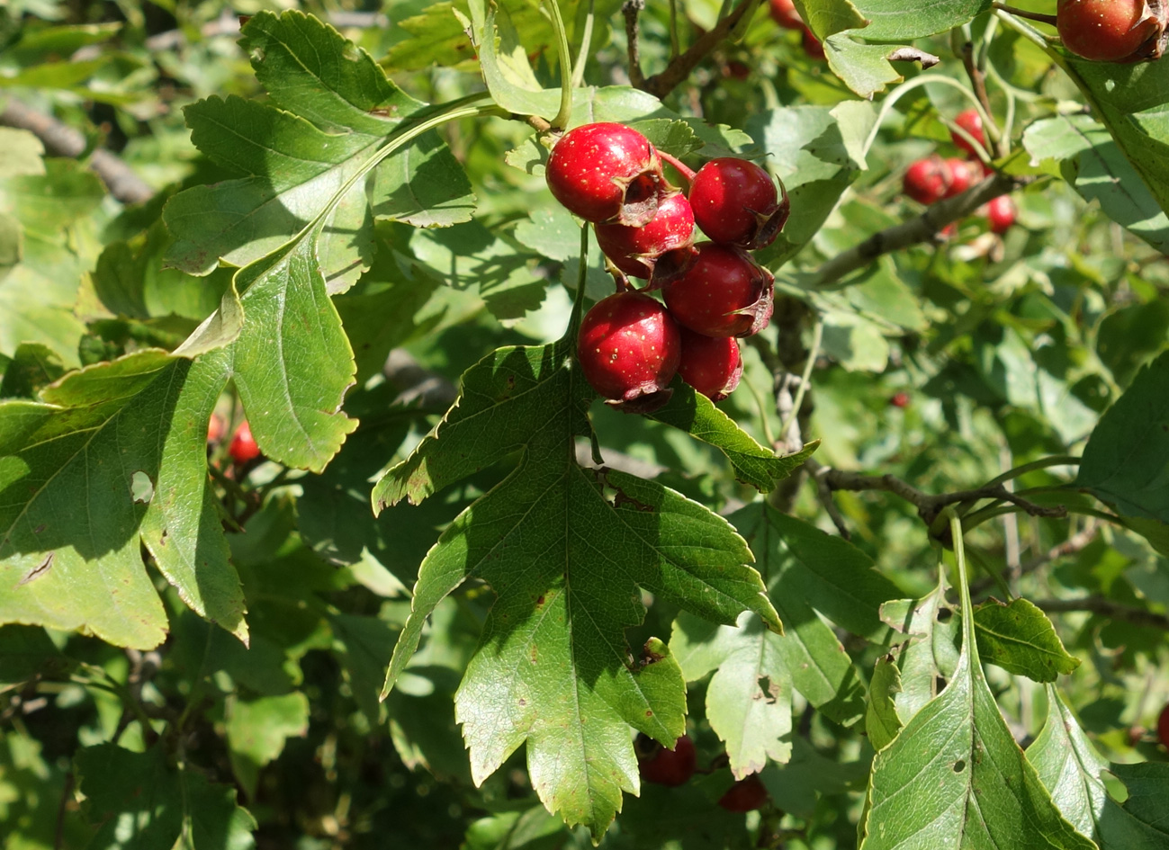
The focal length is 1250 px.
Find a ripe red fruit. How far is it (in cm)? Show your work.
Pixel: (606, 174)
Edges: (551, 153), (660, 194)
Apparent size = √((660 − 551)² + (194 − 153)²) = 116 px
True size ≈ 1.3 cm
Depth = focal length × true size / apparent size = 1250 × 1.3 / 116 = 14.0 cm
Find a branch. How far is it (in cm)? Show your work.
Pixel: (914, 228)
Edges: (816, 280), (1021, 179)
Apparent size = √((1021 − 816)² + (280 − 179)²) = 229 px
True size ≈ 4.4 cm
Depth = focal length × true size / apparent size = 1250 × 4.4 / 229 = 24.0 cm
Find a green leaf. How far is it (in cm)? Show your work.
Pixel: (562, 582)
Edges: (507, 351), (612, 818)
Apparent size = √((612 − 507)² + (818 − 351)²) = 479 px
True size ≈ 6.1 cm
Depth = focal length × true size / apparent size = 1250 × 6.1 / 479 = 15.9 cm
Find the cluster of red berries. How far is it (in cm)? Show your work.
Pixel: (668, 263)
Edges: (635, 129), (696, 389)
Apparent size = √((696 − 635)² + (389 − 129)²) = 267 px
True size ≈ 3.0 cm
Depth = focal length × true size / apparent size = 1250 × 3.0 / 267 = 14.0 cm
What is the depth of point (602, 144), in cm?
13.7
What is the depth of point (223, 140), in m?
0.165
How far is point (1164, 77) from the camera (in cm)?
15.8
